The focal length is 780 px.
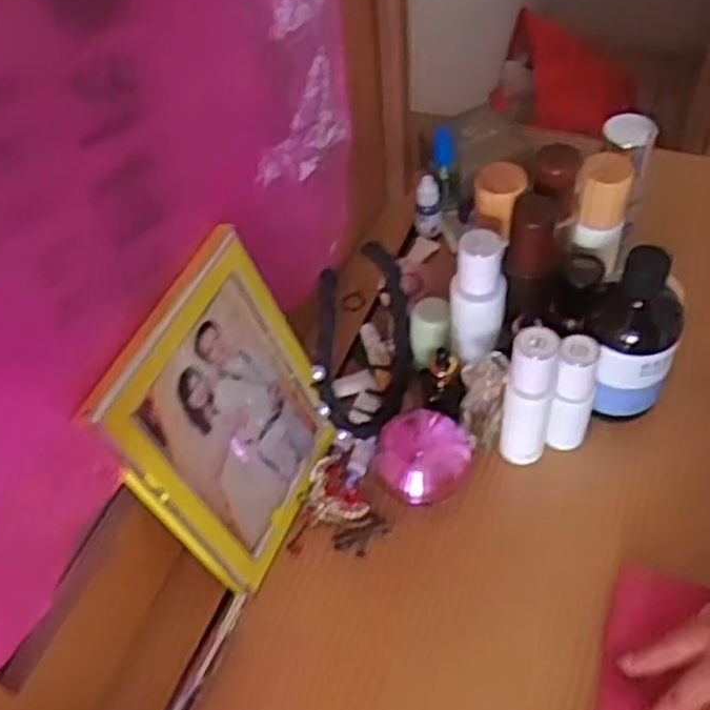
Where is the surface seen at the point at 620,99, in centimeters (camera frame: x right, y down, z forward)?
(59.2, -57.0, 173.2)

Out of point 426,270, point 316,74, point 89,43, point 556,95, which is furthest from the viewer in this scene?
point 556,95

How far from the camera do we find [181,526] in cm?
51.6

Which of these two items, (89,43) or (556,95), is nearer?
(89,43)

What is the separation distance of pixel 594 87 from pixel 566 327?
3.914 feet

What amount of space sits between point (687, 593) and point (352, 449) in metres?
0.264

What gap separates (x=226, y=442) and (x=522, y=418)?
0.220 m

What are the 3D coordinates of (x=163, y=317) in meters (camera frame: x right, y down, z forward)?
(-0.117, -0.023, 0.481)

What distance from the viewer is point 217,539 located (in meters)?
0.542

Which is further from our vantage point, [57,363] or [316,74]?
[316,74]

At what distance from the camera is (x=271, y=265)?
2.033 feet

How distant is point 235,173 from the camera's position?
0.558 meters

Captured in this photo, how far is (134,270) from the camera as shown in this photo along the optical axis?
1.465 feet

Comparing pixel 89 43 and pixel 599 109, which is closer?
pixel 89 43

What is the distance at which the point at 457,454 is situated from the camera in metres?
0.614

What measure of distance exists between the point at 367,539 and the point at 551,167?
1.028ft

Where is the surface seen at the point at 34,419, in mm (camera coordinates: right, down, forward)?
(-155, 31, 381)

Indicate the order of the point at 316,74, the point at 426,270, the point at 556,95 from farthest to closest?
the point at 556,95 → the point at 426,270 → the point at 316,74

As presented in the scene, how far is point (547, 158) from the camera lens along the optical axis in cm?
57.7

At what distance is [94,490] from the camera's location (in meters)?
0.445

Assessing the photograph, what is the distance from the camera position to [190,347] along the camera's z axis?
0.509m

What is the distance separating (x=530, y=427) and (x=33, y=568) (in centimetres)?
36.8

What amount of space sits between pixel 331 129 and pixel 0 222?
254mm
